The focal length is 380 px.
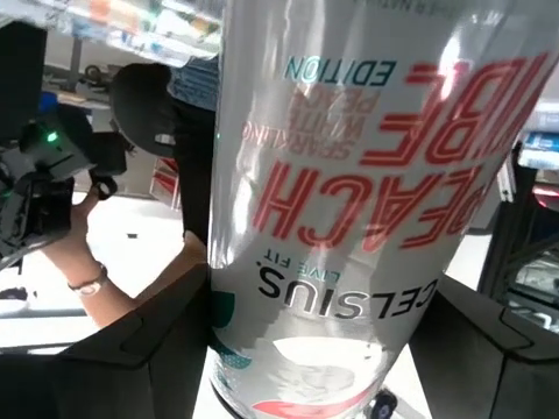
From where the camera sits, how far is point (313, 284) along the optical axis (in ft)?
0.23

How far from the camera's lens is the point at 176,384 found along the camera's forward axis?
0.227 feet

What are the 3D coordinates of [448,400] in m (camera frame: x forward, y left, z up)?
(0.075, -0.033, -0.038)

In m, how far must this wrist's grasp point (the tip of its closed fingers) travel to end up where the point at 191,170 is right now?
0.69

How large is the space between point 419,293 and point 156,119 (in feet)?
3.34

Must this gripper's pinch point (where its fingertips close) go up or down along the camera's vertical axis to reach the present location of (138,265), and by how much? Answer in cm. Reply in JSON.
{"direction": "down", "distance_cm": 50.1}

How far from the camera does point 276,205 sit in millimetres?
66

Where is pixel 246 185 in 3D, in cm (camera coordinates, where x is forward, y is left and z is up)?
(6.8, 0.6, 0.4)

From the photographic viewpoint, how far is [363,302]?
0.237 ft

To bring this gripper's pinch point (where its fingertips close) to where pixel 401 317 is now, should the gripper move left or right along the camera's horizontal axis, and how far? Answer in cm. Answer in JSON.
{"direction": "right", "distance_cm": 2.0}

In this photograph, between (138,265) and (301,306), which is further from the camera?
(138,265)

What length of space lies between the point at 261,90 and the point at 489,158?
0.127ft

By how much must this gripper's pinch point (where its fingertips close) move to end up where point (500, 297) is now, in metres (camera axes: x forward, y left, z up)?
(0.599, -0.402, -0.143)

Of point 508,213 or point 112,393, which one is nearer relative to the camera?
point 112,393

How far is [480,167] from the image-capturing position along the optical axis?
0.06 metres

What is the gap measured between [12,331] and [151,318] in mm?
3910

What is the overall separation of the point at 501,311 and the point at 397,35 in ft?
0.19

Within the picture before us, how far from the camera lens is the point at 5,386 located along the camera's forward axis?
34mm

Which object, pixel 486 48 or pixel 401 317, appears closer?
pixel 486 48

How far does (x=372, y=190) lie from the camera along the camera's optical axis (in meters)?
0.06

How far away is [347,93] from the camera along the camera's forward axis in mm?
55

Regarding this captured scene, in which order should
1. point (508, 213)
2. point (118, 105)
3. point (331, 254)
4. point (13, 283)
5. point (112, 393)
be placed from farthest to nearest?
1. point (13, 283)
2. point (118, 105)
3. point (508, 213)
4. point (331, 254)
5. point (112, 393)

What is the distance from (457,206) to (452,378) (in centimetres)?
3.4

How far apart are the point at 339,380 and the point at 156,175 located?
3.92m

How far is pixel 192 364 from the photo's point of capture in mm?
78

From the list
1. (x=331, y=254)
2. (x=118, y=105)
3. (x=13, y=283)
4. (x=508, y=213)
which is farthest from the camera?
(x=13, y=283)

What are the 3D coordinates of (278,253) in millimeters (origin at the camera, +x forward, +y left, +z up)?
(69, 0, -8)
